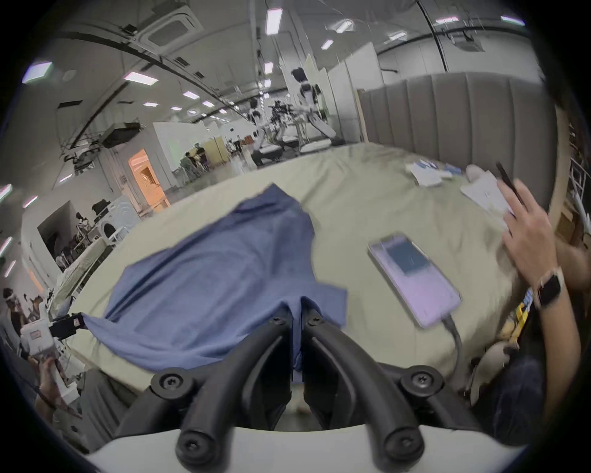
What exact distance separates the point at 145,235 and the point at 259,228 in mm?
723

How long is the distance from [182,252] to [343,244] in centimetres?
36.4

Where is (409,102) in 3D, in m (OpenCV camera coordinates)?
(0.474, -0.558, 0.480)

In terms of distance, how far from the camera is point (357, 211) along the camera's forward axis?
1.070ft

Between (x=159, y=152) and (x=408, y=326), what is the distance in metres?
8.208

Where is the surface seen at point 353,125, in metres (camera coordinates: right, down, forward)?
(1.215, -2.308, 3.040)

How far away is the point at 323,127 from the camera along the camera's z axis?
2.279 meters

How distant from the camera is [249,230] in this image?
0.360 m

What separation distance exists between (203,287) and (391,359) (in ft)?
0.819

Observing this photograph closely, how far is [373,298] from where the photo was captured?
0.179 metres

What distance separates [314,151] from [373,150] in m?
1.831

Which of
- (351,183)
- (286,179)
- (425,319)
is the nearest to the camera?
(425,319)

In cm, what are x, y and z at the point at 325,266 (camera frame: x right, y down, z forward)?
(4.2, 4.1, 23.8)

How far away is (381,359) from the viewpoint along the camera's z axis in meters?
0.124

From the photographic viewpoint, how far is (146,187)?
18.326 feet

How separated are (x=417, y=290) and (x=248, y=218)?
1.190ft

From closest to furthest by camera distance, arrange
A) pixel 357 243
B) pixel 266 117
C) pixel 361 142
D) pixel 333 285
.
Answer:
pixel 333 285 → pixel 357 243 → pixel 361 142 → pixel 266 117

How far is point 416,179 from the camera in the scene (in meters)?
0.363

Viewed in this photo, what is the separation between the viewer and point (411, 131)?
0.559m

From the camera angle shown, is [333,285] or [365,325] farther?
[333,285]

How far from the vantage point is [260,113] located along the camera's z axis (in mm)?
3151

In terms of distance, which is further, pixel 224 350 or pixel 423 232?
pixel 423 232

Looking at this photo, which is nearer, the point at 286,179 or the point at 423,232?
the point at 423,232
